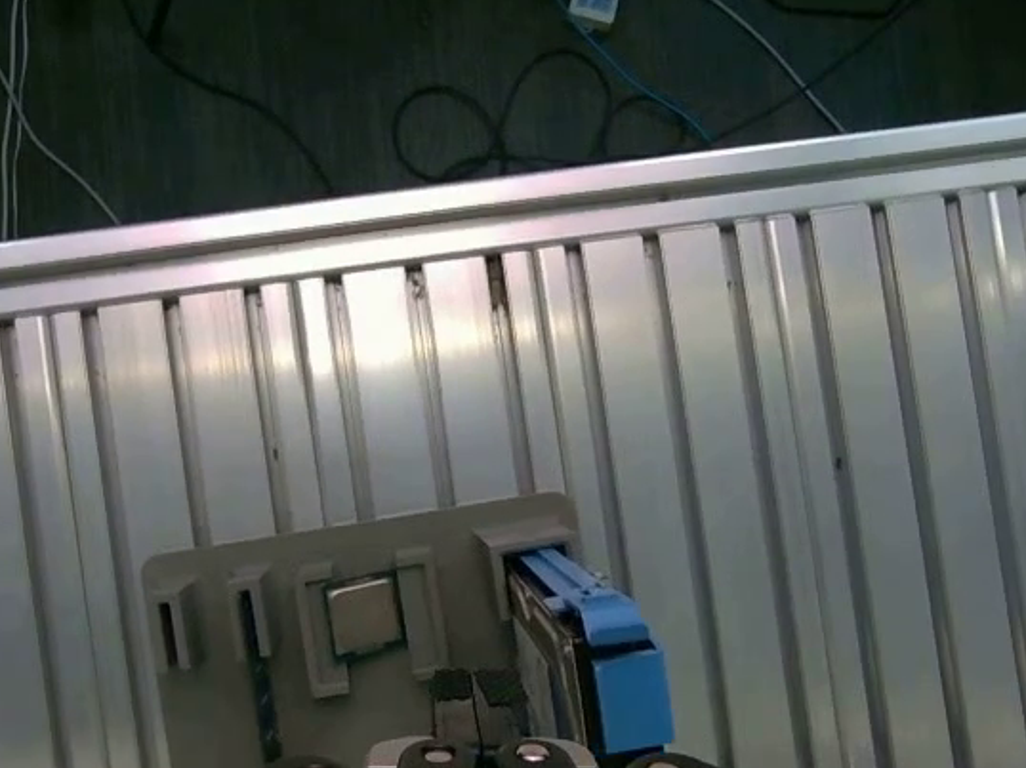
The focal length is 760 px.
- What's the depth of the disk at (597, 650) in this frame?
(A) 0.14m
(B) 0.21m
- (B) 0.21m
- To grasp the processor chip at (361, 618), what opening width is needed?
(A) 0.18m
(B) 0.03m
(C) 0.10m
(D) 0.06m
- (B) 0.03m
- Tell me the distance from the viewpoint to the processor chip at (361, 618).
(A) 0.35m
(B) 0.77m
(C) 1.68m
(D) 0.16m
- (A) 0.35m
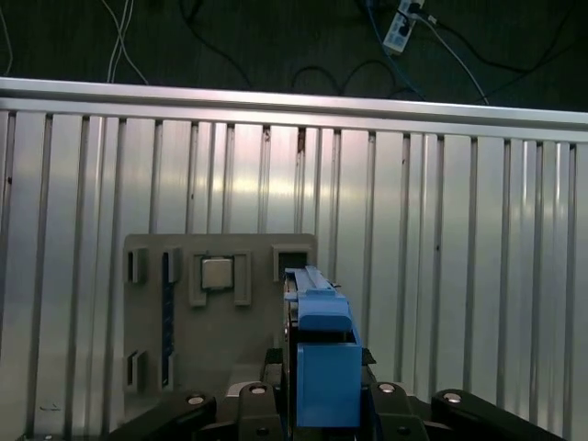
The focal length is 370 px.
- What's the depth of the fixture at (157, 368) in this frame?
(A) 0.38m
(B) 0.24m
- (A) 0.38m
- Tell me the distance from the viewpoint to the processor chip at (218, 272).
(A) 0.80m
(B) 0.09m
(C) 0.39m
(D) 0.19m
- (C) 0.39m
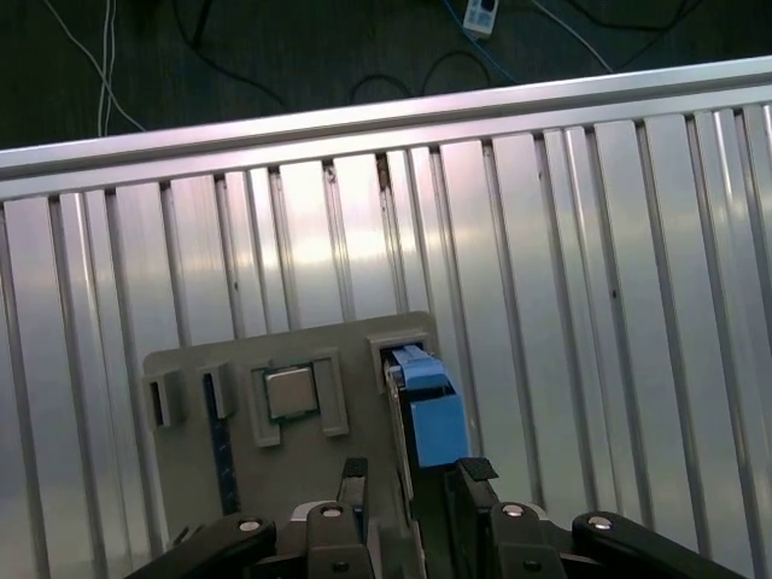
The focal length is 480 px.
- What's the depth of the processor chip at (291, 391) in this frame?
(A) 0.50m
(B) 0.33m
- (B) 0.33m
